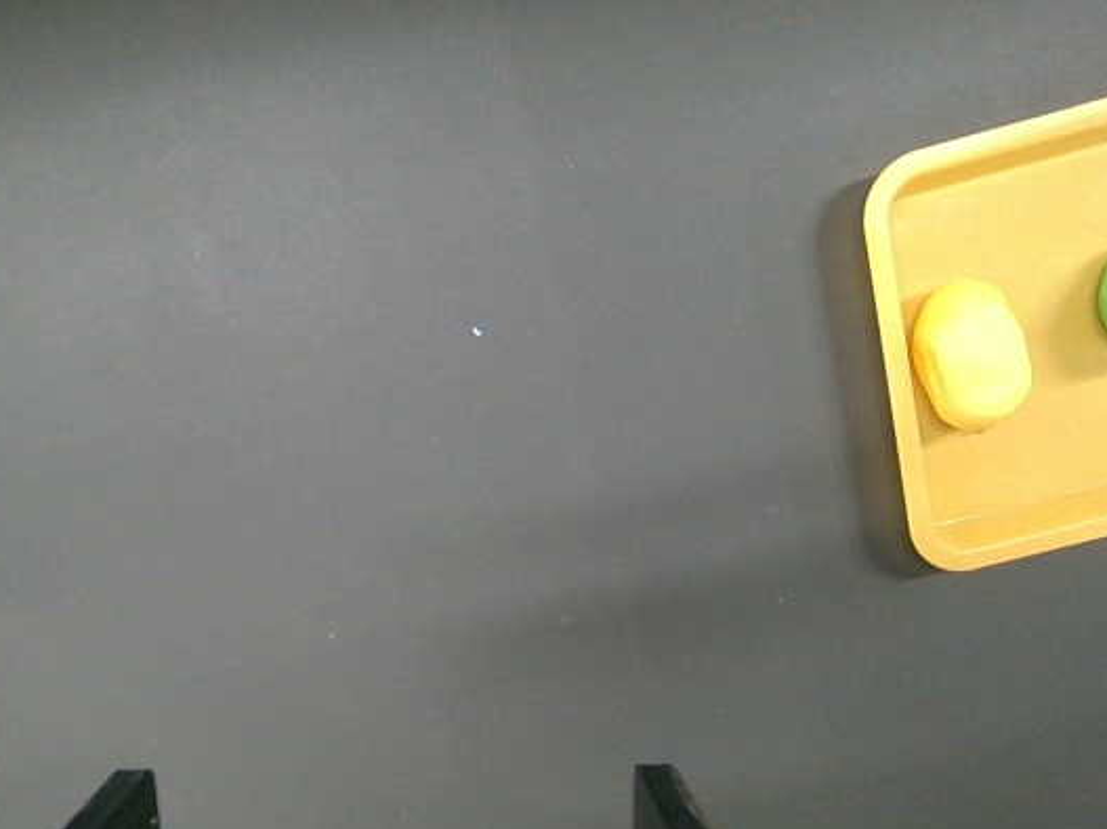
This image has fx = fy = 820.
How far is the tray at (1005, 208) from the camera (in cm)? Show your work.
Actual span ~ 26.5 cm
Edges: (990, 131), (990, 563)
Span in pixels = 563 - 131 = 432 px
Distance = focal length * actual span / span in pixels = 820 * 26.5 / 432 = 50.3 cm
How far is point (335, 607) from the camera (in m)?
0.556
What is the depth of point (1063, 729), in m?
0.577
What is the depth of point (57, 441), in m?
0.532
